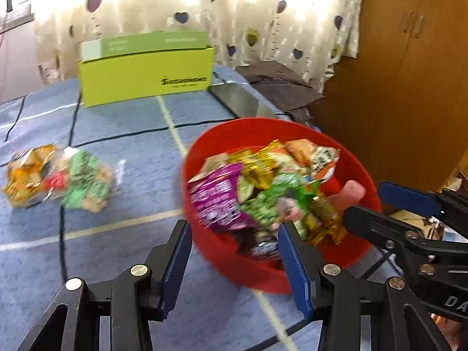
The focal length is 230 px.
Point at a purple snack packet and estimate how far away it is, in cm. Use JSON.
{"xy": [212, 194], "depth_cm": 19.0}
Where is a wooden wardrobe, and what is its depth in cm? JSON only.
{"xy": [408, 105], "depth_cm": 65.3}
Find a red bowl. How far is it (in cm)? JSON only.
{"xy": [231, 135], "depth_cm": 29.2}
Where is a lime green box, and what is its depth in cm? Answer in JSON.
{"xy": [128, 67], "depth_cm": 35.1}
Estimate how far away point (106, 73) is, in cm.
33.9
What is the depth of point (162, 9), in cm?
55.4
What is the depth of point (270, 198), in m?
0.195
